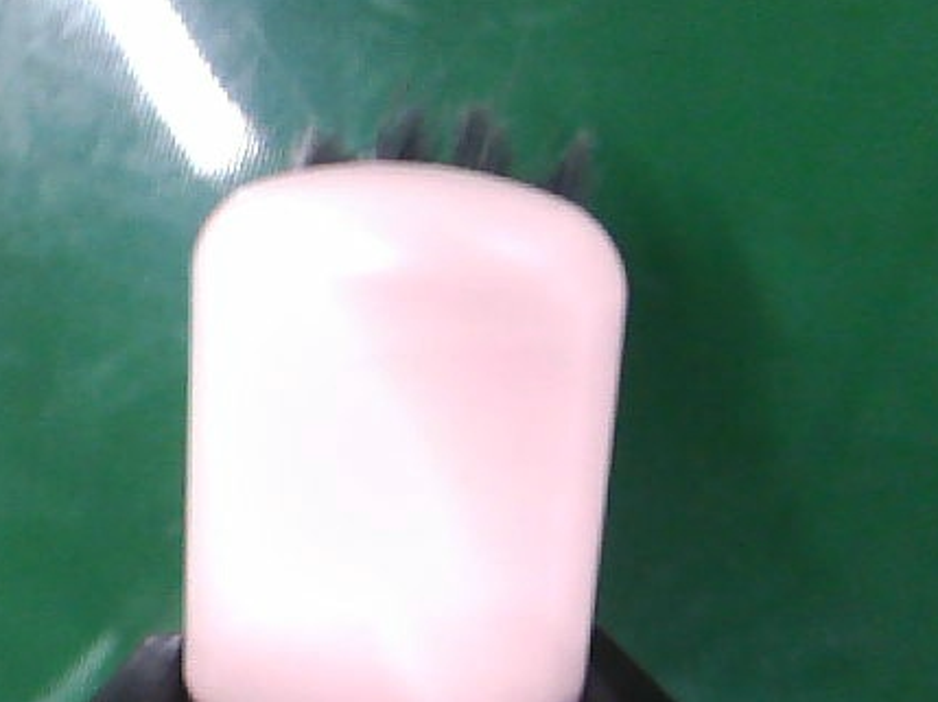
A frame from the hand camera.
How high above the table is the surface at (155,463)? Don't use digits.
Zero inches
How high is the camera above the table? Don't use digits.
Eight inches
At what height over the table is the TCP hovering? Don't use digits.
Four inches
